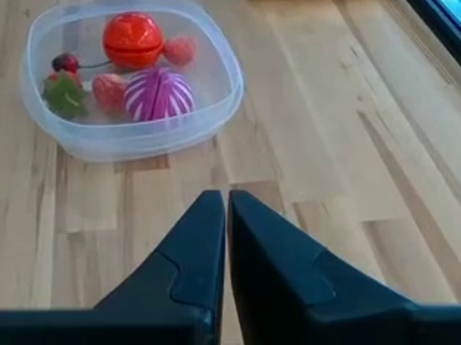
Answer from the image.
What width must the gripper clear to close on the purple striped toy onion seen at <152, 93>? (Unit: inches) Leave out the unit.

2.1

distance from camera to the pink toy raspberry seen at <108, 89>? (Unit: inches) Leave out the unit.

15.6

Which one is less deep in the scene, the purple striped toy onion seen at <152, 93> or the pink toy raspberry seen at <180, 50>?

purple striped toy onion

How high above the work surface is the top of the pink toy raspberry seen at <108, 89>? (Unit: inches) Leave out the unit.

1.0

